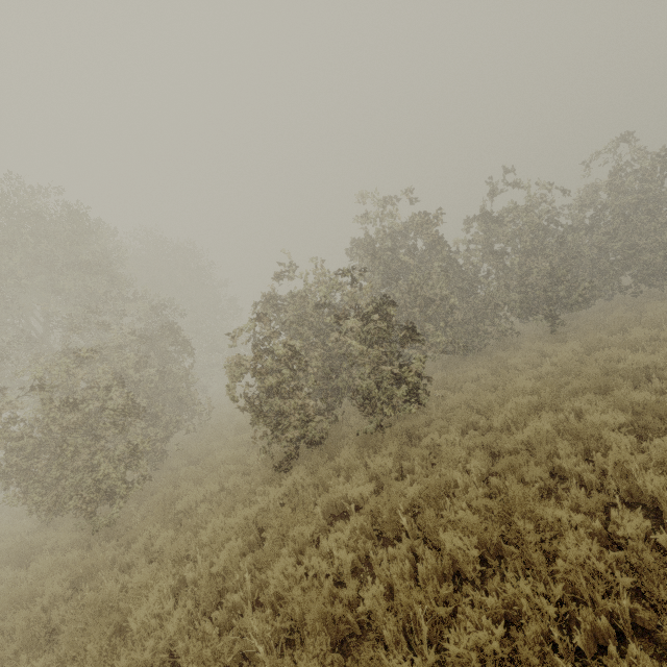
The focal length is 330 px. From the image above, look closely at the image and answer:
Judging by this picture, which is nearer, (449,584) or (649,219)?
(449,584)

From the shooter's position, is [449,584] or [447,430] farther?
[447,430]

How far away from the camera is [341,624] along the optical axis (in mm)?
3920

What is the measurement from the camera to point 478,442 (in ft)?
22.4

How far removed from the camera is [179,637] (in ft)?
15.1

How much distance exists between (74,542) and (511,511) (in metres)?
9.41

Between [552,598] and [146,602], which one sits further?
[146,602]

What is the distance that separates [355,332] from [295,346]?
58.7 inches

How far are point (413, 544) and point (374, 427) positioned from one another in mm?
3195

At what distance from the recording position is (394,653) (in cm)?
321

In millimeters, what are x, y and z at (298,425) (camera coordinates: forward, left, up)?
(7965, 834, -2203)

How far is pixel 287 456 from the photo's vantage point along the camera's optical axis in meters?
7.95

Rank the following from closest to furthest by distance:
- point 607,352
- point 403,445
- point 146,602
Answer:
1. point 146,602
2. point 403,445
3. point 607,352

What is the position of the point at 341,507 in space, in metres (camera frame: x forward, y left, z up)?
(6.43, -0.15, -3.34)

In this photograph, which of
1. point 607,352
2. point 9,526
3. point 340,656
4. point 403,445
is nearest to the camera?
point 340,656

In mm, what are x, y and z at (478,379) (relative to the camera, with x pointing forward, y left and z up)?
(12078, -5265, -1680)

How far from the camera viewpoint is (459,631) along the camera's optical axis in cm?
330

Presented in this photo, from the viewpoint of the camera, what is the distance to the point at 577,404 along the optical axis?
23.2ft

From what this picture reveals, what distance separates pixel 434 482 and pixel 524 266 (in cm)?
1149

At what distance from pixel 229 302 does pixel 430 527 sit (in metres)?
31.0

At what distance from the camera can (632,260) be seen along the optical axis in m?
13.7

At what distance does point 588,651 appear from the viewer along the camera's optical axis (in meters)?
2.98

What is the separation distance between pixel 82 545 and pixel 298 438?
18.6ft
